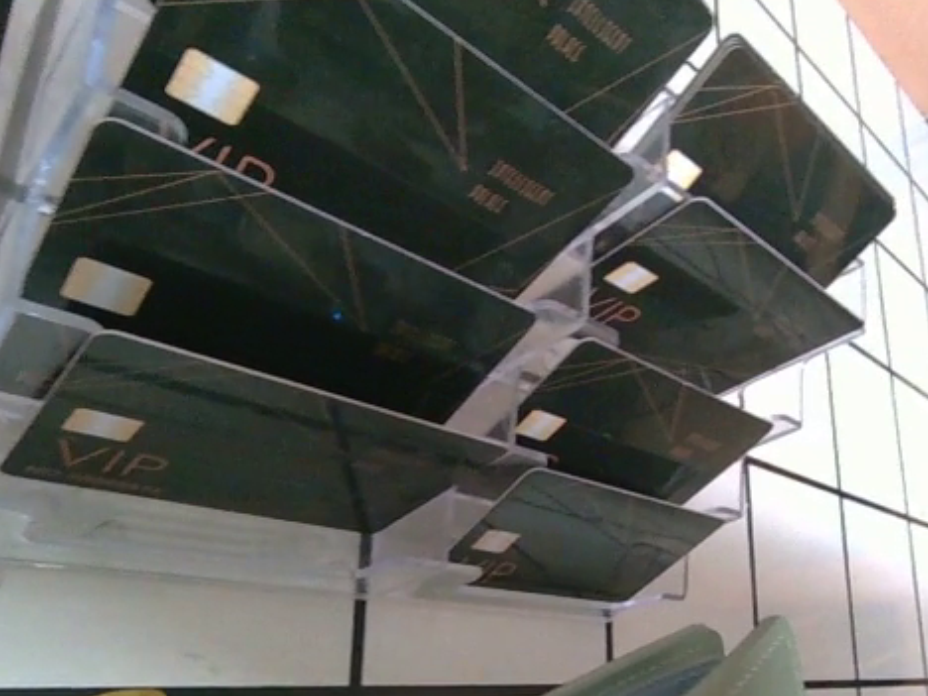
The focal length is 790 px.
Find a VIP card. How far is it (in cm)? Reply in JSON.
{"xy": [147, 421], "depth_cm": 13.9}
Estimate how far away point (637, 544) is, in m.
0.233
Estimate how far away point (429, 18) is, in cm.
12.1
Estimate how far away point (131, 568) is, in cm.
16.3
